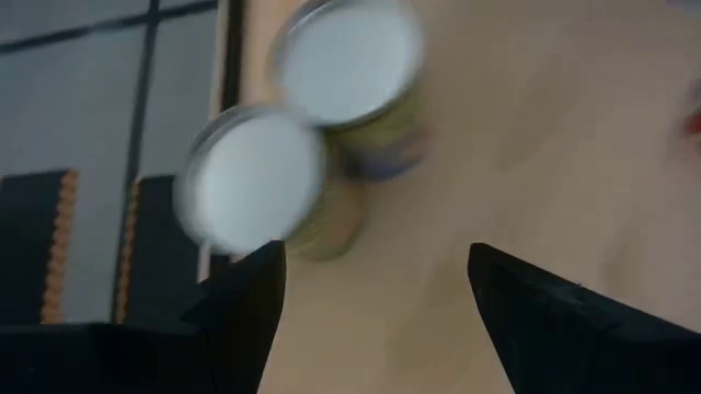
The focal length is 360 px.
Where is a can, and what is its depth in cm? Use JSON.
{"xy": [346, 58], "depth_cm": 15.4}
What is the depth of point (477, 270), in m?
0.10
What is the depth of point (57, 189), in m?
1.59
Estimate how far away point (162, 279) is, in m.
1.34
